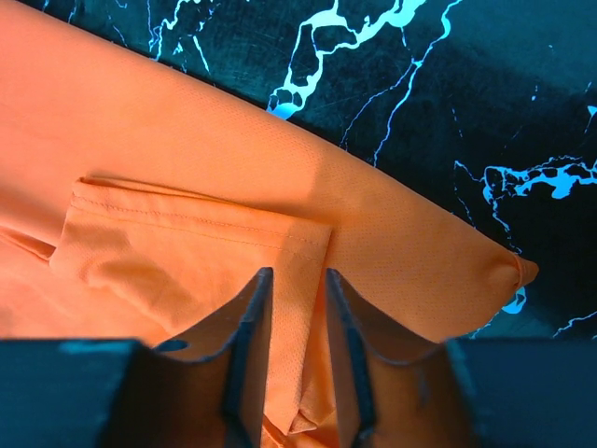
The axial distance from the jaws to the orange cloth seen at (200, 190) is 5.4 cm.
Measured left/right from the fingertips, the orange cloth seen at (200, 190) sits 5.0 cm to the left.
